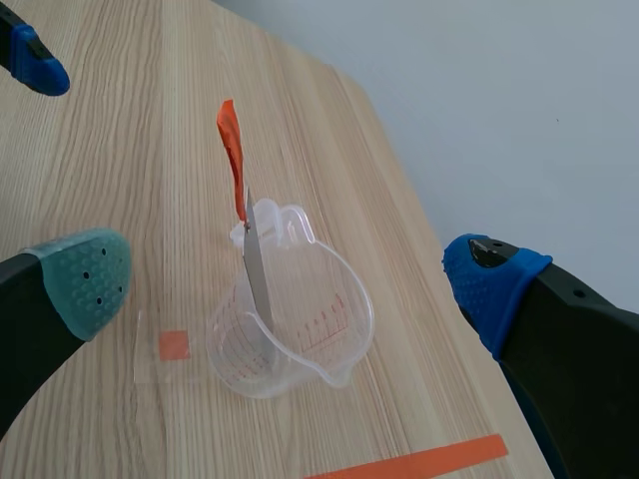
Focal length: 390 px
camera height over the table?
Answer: 10.1 in
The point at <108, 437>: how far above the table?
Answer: 0.0 in
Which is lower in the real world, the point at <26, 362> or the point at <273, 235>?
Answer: the point at <273, 235>
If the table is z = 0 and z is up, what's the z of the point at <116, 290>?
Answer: 6.2 in
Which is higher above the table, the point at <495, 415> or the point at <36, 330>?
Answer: the point at <36, 330>
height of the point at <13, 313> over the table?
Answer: 6.7 in
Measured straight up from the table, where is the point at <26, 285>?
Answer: 6.8 in
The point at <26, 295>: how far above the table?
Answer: 6.8 in
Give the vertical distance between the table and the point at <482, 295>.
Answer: 8.3 in
